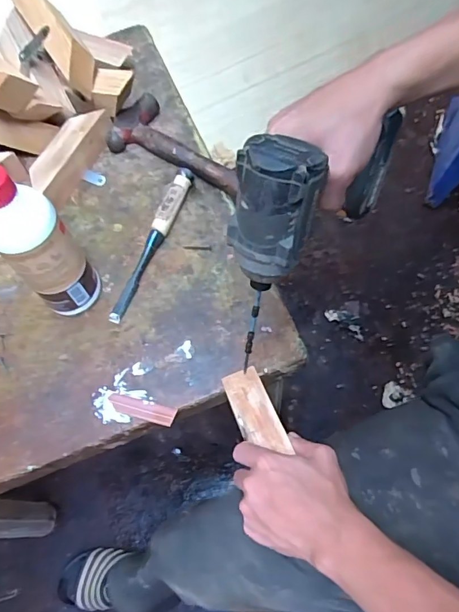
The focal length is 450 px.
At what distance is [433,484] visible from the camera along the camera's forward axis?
0.387 m

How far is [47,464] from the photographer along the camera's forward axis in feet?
1.574

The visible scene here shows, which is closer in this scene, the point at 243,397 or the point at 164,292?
the point at 243,397

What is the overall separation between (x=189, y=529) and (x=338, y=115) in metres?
0.397

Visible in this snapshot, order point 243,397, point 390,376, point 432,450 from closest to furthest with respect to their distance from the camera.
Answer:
point 432,450
point 243,397
point 390,376

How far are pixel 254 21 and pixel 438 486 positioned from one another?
4.093 ft

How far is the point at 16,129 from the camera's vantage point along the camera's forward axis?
654 mm

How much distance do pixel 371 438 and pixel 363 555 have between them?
15.2 centimetres

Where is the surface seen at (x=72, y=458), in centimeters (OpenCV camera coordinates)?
(-17.7, 17.5, 48.8)

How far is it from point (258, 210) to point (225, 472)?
29.34 inches

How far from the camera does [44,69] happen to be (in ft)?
2.249

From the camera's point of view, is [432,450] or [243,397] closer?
[432,450]

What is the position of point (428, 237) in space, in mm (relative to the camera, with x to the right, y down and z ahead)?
(513, -163, 1190)

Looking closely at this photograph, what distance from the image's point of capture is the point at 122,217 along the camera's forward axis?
625 millimetres

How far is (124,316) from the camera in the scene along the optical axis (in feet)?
1.804

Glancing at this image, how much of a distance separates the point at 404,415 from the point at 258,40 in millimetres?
1141

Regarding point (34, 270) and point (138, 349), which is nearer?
point (34, 270)

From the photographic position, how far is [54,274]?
1.607 feet

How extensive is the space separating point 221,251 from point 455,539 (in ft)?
1.340

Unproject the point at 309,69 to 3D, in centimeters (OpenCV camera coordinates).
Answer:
(22.3, -62.7, 135.8)

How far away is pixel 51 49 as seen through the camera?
2.076 feet

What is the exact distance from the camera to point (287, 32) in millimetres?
1301

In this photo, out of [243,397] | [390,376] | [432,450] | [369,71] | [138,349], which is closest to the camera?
[369,71]
